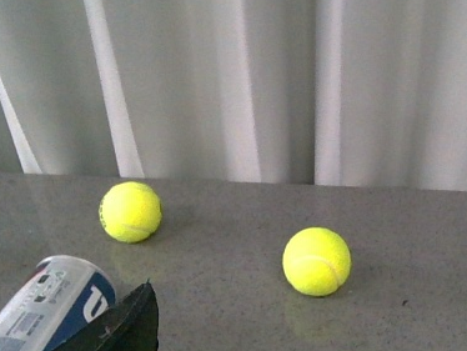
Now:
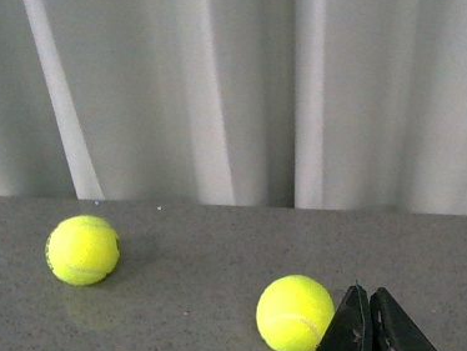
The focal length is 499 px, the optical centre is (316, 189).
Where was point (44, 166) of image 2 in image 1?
[91, 148]
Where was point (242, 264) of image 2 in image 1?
[269, 228]
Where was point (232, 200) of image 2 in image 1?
[259, 178]
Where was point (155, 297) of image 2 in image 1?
[193, 253]
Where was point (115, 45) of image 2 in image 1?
[159, 37]
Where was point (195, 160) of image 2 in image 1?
[226, 141]
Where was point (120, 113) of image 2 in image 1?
[161, 97]
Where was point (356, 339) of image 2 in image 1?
on the gripper
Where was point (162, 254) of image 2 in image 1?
[198, 220]
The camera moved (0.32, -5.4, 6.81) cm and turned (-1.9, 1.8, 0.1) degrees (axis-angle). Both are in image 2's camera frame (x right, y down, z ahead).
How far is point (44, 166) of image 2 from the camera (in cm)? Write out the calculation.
Match in image 1: (91, 148)
Lens distortion: small
With the camera's turn undone = (91, 148) rotated by (1.9, -1.8, -0.1) degrees = (71, 131)
Disparity in y = 131 - 166 = -35 px
Pixels from centre = 131 - 189 = -58 px
Depth = (focal length * move down - pixels from centre * move ahead) / disparity = (499 * (-5.4) - (-58) * 6.81) / (-35) = (-2694.6 - (-394.98)) / (-35) = -2299.62 / (-35) = 65.7 cm
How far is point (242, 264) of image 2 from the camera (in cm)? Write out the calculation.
Match in image 1: (269, 228)
Lens distortion: small
With the camera's turn undone = (269, 228) rotated by (1.9, -1.8, -0.1) degrees = (253, 212)
Disparity in y = 212 - 264 = -52 px
Pixels from centre = 212 - 189 = 23 px
Depth = (focal length * move down - pixels from centre * move ahead) / disparity = (499 * (-5.4) - 23 * 6.81) / (-52) = (-2694.6 - 156.63) / (-52) = -2851.23 / (-52) = 54.8 cm
